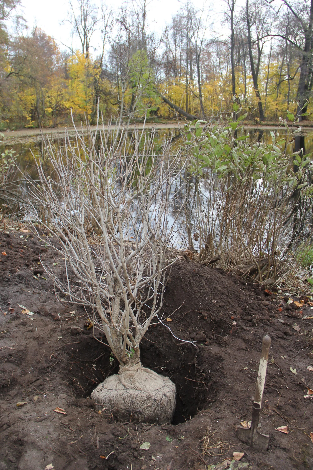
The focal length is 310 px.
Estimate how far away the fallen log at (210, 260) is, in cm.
415.2
